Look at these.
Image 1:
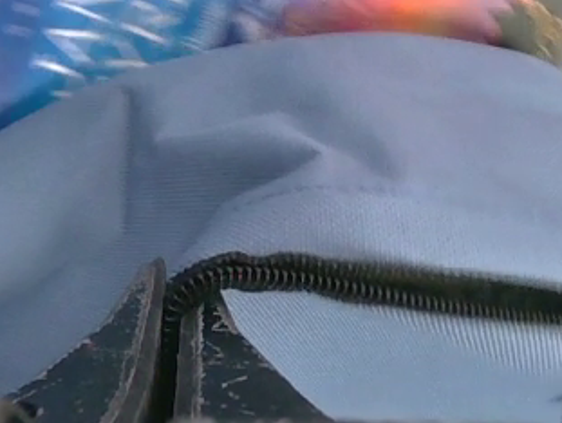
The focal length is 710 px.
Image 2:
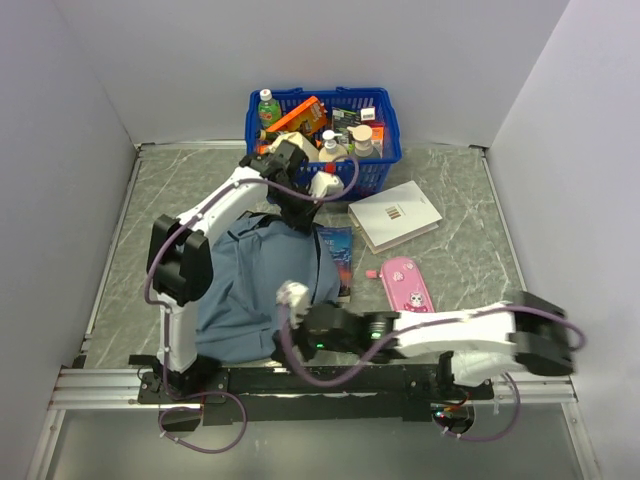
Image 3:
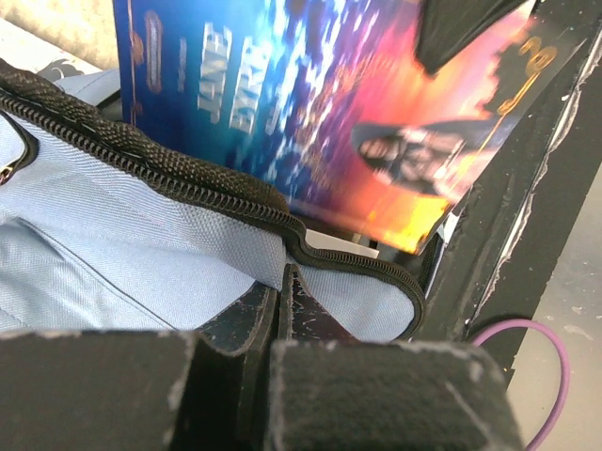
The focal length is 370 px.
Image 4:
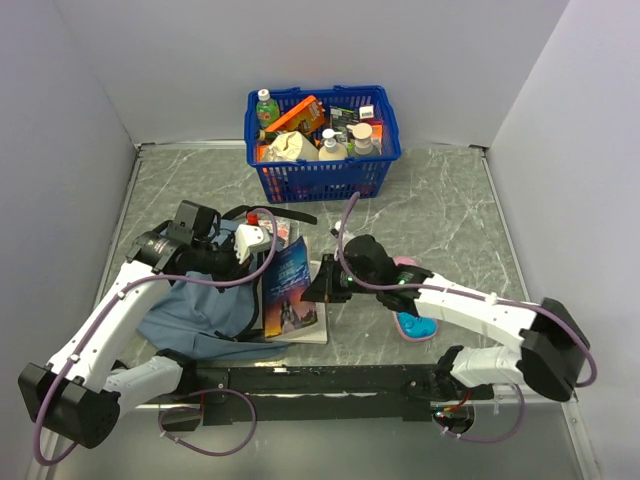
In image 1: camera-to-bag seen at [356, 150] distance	18 centimeters
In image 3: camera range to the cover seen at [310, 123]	20 centimeters
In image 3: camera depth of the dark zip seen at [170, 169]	13 centimeters
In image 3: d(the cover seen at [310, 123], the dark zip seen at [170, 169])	9 centimeters
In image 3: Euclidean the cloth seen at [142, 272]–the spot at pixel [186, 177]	8 centimeters
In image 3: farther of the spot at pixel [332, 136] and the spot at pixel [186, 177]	the spot at pixel [332, 136]
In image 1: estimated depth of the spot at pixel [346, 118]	19 centimeters
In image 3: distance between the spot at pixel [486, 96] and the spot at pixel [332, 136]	8 centimeters
